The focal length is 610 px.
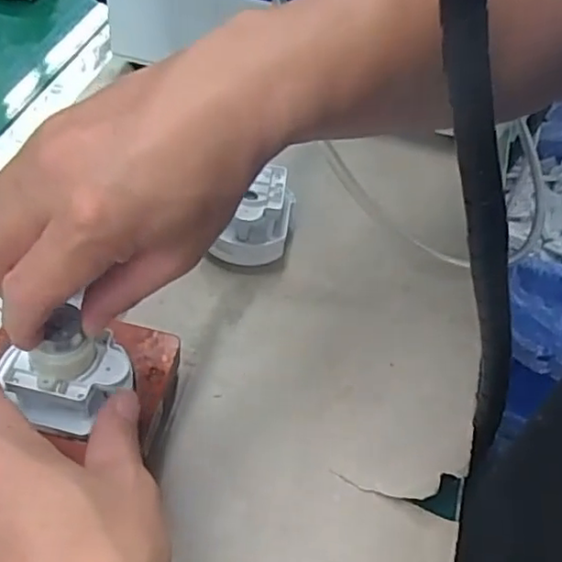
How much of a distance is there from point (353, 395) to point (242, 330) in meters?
0.082

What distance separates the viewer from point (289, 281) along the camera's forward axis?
0.425 m

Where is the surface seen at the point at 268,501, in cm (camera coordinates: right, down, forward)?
(-0.7, 11.9, 31.9)

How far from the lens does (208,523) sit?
305mm

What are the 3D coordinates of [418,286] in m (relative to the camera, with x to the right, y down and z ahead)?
(0.093, 0.005, 0.432)

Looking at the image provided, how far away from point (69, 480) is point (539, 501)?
0.725ft

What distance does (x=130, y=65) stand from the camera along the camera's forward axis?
0.538 metres

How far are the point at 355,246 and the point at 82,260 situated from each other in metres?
0.254

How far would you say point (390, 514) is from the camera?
1.061 ft

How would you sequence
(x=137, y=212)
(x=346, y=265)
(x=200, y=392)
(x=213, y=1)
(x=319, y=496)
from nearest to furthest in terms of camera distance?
(x=137, y=212) < (x=319, y=496) < (x=200, y=392) < (x=346, y=265) < (x=213, y=1)

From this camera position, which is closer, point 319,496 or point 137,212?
point 137,212

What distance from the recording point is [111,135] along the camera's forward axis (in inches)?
8.92

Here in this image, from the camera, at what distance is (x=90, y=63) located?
0.561 m

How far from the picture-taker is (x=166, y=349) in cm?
33.9

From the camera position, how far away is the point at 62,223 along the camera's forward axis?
0.216m

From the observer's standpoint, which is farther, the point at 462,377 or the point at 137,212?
the point at 462,377

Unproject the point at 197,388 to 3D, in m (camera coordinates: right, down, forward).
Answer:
(-0.050, 0.065, 0.360)

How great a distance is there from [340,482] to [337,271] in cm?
15.4

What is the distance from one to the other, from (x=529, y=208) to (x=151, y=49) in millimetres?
658

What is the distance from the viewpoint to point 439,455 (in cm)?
34.9

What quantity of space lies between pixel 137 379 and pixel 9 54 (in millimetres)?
1016

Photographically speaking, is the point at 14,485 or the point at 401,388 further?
the point at 401,388

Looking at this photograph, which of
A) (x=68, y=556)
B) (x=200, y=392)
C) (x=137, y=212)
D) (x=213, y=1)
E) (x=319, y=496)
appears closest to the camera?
(x=68, y=556)
